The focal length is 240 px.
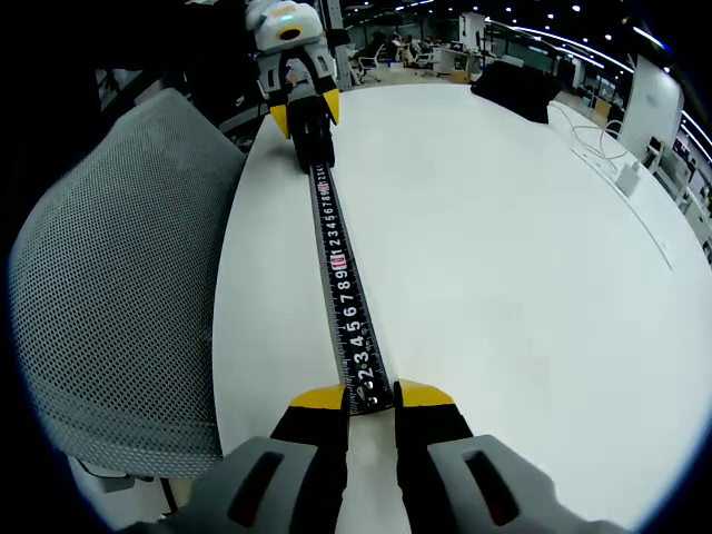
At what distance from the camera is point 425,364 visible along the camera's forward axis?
133 mm

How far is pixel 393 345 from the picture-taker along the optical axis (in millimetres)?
142

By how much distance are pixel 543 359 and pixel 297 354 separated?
0.548 ft

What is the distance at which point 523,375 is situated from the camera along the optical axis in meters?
0.117

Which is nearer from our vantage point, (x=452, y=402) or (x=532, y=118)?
(x=452, y=402)

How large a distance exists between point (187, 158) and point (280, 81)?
6.02 inches

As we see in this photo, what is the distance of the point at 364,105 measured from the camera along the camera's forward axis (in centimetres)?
40.3

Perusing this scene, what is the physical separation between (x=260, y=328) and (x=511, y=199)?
0.259m

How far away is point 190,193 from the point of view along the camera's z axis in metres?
0.212

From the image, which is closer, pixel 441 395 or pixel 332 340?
pixel 441 395

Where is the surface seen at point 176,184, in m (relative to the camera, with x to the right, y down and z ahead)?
(-0.215, -0.102, 0.191)

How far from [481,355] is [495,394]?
0.028m

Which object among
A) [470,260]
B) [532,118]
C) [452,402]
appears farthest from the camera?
[532,118]

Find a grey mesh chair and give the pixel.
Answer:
(122,279)

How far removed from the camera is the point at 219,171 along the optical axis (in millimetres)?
270

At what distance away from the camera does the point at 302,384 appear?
0.438ft

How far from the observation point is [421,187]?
0.729 ft

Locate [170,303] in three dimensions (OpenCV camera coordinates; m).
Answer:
(-0.167, 0.026, 0.152)
